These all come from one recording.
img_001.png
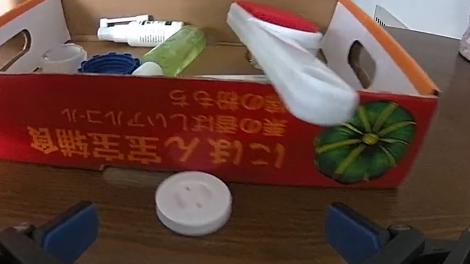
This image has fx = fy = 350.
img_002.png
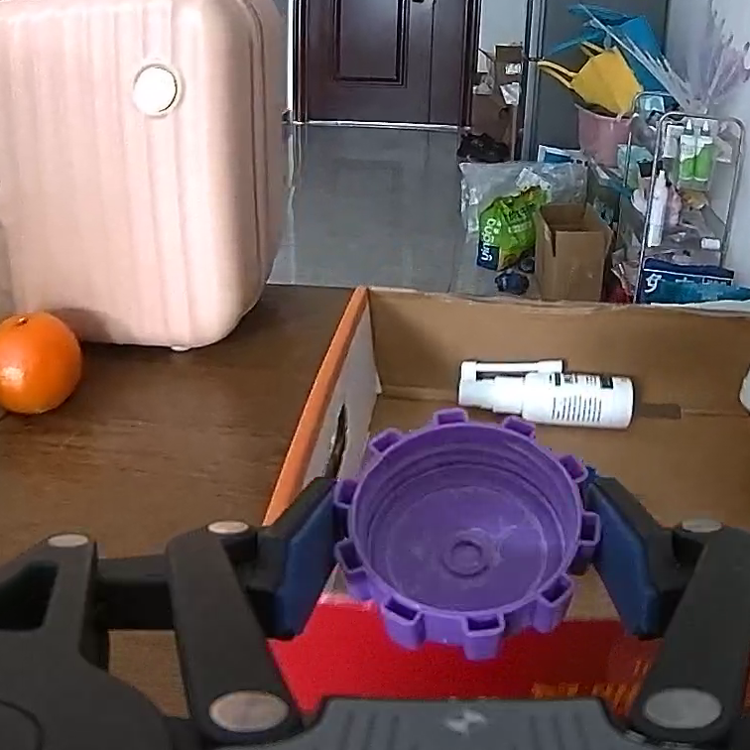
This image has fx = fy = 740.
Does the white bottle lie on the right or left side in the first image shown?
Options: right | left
left
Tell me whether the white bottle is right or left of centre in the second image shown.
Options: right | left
right
